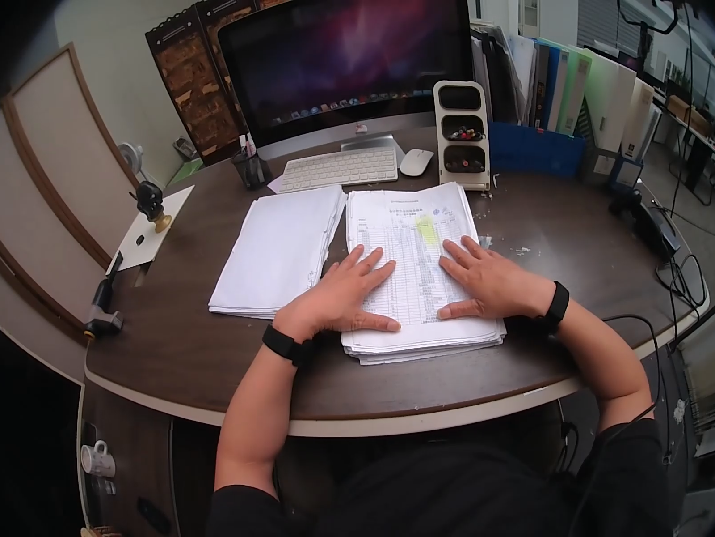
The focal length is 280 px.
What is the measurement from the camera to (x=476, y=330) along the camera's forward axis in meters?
0.33

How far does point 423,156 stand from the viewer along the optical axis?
577 mm

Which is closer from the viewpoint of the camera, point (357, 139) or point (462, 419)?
point (462, 419)

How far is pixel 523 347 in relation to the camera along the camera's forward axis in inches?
12.41

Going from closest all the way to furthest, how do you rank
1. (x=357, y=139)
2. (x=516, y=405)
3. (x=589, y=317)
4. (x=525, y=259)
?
(x=589, y=317) → (x=516, y=405) → (x=525, y=259) → (x=357, y=139)

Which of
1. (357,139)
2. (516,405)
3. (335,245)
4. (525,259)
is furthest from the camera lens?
(357,139)

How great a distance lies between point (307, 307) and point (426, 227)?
254 mm

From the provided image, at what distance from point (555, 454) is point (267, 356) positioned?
1.691 feet

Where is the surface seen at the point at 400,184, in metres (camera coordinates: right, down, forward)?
(0.090, -0.179, 0.562)

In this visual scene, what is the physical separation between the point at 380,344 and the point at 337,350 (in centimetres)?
6.1

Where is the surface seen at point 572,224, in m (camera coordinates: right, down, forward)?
(0.444, -0.096, 0.435)

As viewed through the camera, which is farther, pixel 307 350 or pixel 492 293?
pixel 307 350

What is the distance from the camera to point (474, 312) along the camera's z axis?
13.04 inches

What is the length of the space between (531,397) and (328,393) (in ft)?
0.91

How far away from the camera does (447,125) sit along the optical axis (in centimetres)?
46.2

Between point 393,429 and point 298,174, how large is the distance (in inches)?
22.30

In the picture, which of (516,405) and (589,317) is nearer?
(589,317)

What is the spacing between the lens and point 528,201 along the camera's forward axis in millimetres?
482

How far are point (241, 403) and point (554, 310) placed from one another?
1.239ft

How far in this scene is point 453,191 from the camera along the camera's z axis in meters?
0.47

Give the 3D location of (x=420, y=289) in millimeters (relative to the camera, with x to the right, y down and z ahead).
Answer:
(90, 30, 386)

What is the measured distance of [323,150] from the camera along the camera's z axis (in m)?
0.71

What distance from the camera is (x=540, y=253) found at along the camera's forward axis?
40.1cm
